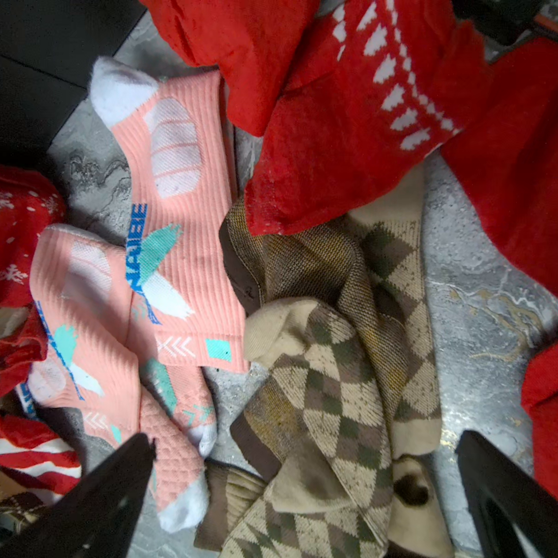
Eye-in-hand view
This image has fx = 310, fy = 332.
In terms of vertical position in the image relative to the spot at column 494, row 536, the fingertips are further up.
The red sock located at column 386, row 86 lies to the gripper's right.
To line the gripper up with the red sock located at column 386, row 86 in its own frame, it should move 1.4 inches to the right and 3.8 inches up.
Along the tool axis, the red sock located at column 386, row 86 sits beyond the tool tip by 4.7 inches.
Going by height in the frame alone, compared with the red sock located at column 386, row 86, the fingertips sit lower.
